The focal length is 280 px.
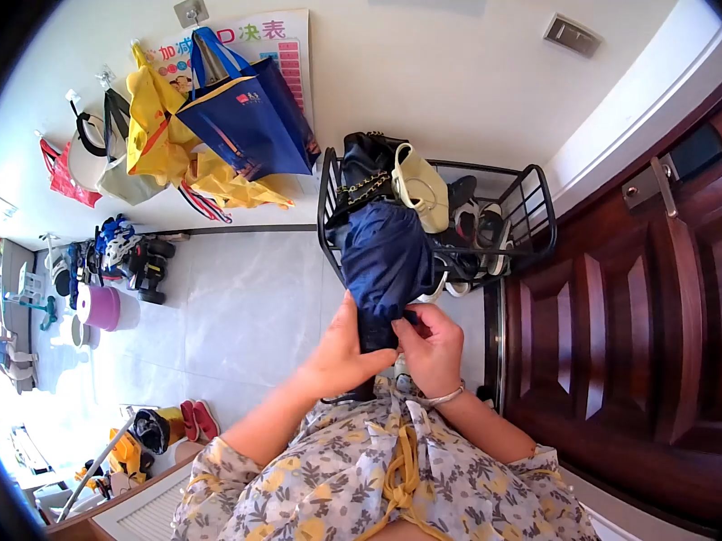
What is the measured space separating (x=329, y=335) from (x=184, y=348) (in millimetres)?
1488

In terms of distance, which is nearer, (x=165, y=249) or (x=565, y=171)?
(x=565, y=171)

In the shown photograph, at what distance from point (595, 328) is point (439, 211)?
0.607 metres

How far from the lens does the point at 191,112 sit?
45.8 centimetres

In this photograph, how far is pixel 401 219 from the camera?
10.93 inches

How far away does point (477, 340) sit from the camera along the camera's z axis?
1251mm

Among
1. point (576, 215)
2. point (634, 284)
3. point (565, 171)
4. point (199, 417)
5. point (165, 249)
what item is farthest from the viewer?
point (165, 249)

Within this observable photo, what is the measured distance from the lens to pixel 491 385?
1206mm

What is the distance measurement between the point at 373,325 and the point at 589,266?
796 mm

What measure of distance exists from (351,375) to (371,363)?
0.025 meters

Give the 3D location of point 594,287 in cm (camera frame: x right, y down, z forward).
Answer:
(72.0, 4.7, 63.2)

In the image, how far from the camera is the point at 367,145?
0.628 m

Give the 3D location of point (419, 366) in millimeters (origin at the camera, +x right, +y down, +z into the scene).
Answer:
(61, 101, 275)

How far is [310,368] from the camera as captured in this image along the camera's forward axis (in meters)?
0.264

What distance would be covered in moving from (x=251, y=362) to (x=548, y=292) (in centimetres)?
142.9

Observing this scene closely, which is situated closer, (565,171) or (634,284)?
(634,284)

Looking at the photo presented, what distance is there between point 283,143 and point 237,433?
622 mm

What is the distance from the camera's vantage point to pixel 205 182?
0.826 meters

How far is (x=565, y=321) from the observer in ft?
2.519

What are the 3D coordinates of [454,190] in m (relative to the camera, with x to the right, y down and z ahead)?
(0.297, -0.259, 0.831)

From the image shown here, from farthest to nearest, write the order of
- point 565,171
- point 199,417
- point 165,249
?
point 165,249 > point 199,417 > point 565,171

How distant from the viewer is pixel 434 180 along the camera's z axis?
666mm

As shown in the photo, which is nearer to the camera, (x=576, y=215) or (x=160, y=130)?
(x=160, y=130)
